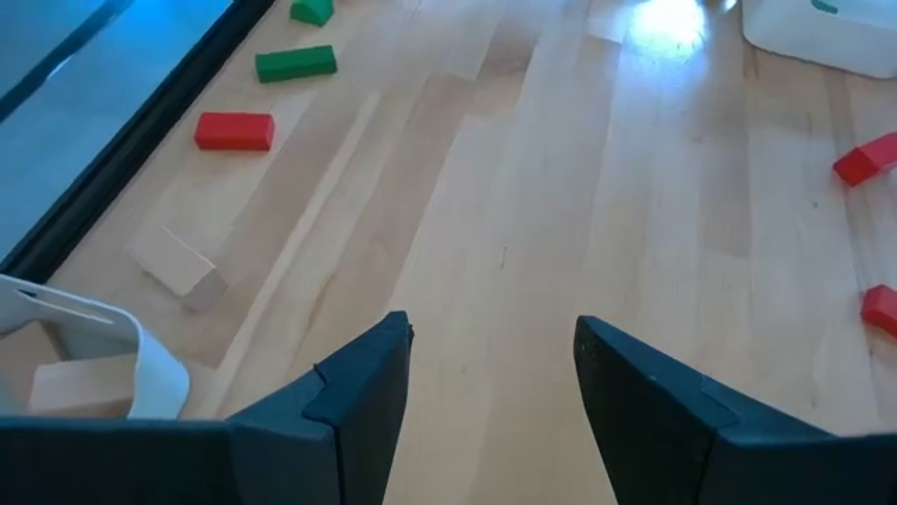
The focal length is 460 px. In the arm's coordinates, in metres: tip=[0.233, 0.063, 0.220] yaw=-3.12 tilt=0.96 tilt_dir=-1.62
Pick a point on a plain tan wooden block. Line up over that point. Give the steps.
Plain tan wooden block: pixel (178, 263)
Spot straight below the gripper: (435, 484)
Offset right in the picture ≈ -0.184 m
Offset up in the picture ≈ 0.130 m
Picture right, in the arm's axes = (cos(yaw), sin(yaw)) = (cos(-3.12), sin(-3.12)) = (-1.000, -0.022)
Picture up, in the arm's axes = (-sin(yaw), cos(yaw)) = (0.022, -1.000)
Move = offset right × picture right + offset up × picture up = -0.184 × (-1.000, -0.022) + 0.130 × (0.022, -1.000) = (0.187, -0.126) m
Target = tip + move = (0.233, 0.063) + (0.187, -0.126) = (0.420, -0.063) m
Distance to move = √(0.187² + (-0.126)²) = 0.225 m
Lined up already (within 0.02 m)? 0.225 ≥ 0.02, so no
